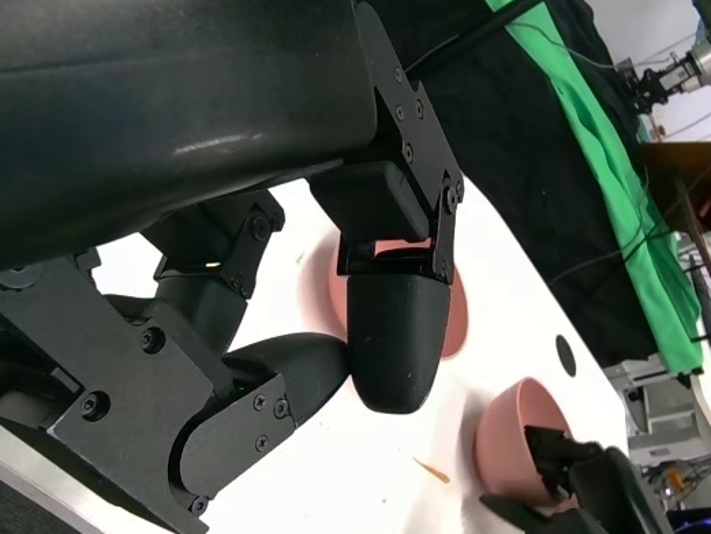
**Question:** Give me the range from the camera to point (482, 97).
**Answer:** 37.2 inches

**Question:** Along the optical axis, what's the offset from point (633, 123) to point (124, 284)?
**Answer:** -40.1 inches

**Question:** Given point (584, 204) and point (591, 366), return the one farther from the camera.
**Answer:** point (584, 204)

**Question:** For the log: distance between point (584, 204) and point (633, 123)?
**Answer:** 19.0 inches

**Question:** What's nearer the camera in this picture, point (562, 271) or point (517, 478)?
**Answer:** point (517, 478)

